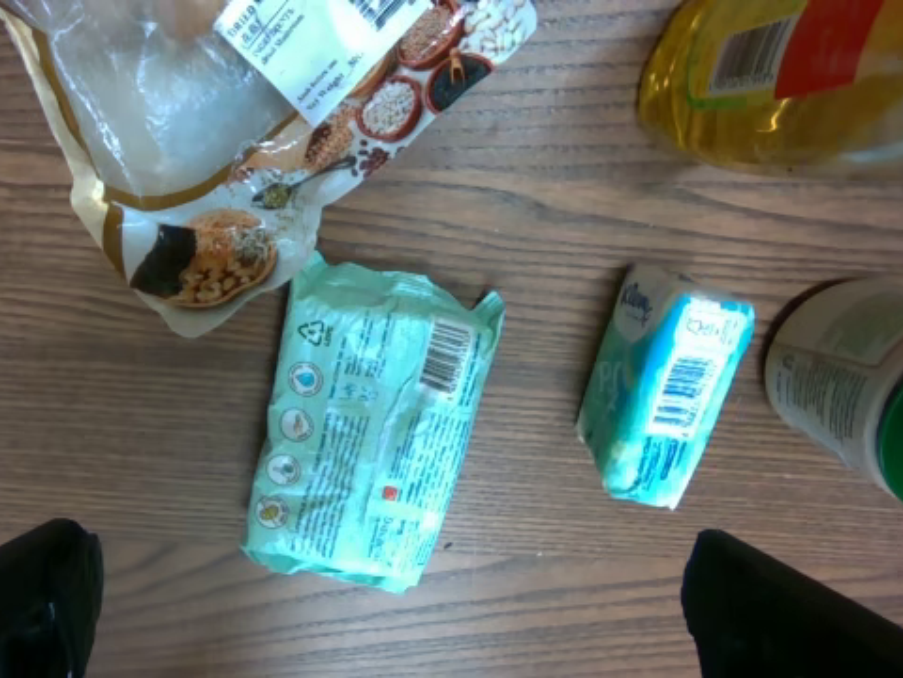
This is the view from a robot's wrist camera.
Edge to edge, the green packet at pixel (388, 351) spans 7 centimeters.
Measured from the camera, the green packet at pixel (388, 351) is 22 centimeters away.
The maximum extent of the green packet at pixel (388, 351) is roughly 12 centimeters.
